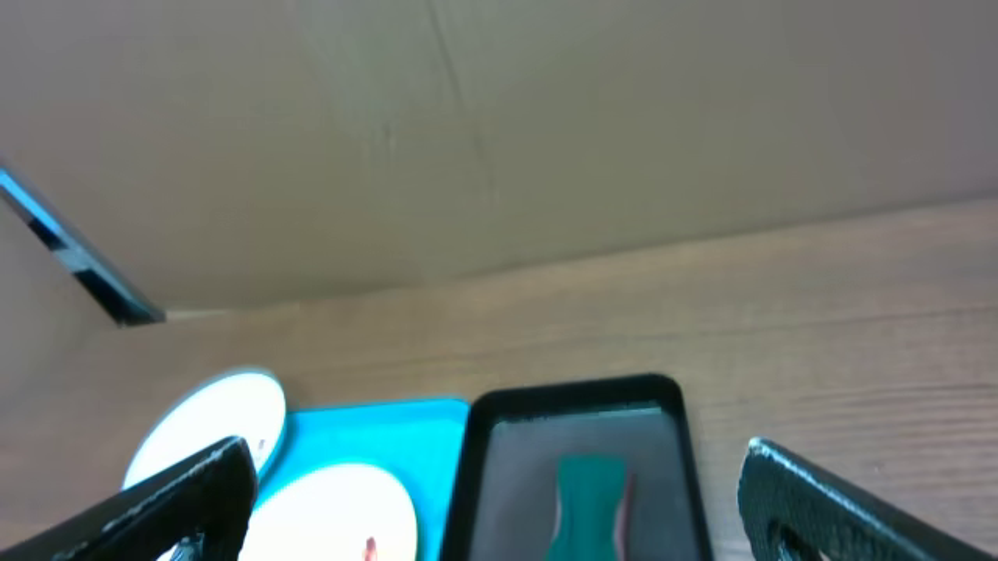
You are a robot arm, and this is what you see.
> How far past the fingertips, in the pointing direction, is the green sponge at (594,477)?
About 21.4 centimetres.
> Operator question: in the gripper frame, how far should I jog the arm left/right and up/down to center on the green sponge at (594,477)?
7.5 centimetres right / 22.5 centimetres down.
